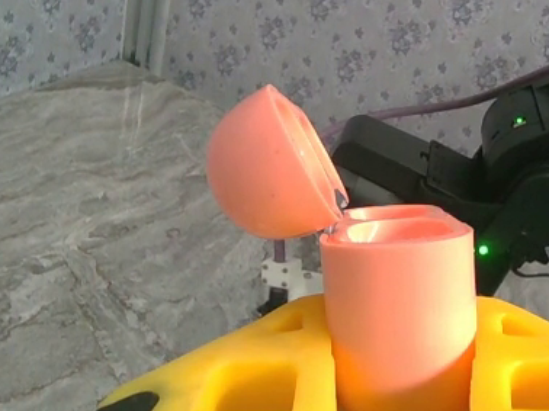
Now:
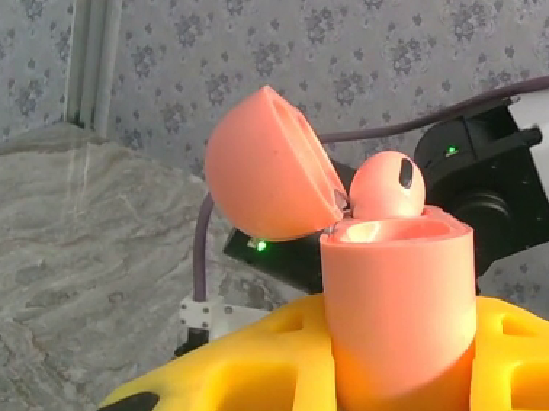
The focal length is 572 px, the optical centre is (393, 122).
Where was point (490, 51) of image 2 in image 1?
out of view
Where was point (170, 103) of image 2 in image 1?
[224, 46]
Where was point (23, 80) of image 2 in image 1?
[83, 16]
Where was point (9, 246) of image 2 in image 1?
[72, 177]
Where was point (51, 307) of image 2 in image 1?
[112, 238]
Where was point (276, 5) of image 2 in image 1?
out of view
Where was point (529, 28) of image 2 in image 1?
out of view
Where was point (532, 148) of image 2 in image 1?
moved
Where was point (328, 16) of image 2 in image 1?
out of view
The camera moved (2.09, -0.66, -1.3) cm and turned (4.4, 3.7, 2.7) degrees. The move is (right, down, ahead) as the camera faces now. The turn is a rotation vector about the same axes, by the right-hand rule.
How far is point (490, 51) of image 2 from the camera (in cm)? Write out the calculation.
Match in image 1: out of view, so can't triangulate
Depth ~ 67.6 cm
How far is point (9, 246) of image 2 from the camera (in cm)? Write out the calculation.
Match in image 1: (72, 177)
Lens distortion: too large to triangulate
Depth ~ 53.1 cm
